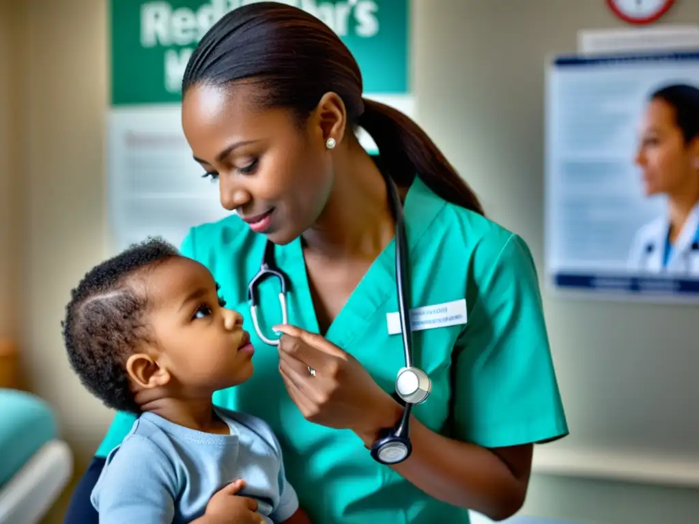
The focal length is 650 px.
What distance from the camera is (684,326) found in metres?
1.58

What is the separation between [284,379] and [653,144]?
45.4 inches

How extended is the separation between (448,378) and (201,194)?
1070 mm

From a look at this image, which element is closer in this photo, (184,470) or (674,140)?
(184,470)

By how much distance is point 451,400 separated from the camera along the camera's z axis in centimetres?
109

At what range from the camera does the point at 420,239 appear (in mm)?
1093

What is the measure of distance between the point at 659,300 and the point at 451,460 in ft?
2.83

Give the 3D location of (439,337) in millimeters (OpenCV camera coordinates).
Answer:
(141, 119, 1023)

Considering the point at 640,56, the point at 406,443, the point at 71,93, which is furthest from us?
the point at 71,93

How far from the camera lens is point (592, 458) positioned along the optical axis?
163 cm

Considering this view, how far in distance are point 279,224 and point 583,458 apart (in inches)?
45.4

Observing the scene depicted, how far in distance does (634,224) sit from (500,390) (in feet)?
2.50

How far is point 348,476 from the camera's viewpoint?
1046mm

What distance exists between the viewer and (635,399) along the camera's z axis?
1.61 m

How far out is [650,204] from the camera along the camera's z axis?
158 centimetres

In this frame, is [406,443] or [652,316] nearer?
[406,443]

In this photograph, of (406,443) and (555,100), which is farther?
(555,100)

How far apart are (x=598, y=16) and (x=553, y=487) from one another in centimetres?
118

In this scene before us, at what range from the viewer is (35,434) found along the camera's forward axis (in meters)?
1.47

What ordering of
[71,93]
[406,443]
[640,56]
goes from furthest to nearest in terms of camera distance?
[71,93], [640,56], [406,443]

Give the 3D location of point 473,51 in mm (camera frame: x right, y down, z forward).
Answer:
(313, -532, 1642)

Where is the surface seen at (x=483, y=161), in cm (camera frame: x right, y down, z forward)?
(34, -26, 166)

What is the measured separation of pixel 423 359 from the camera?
1.02 meters
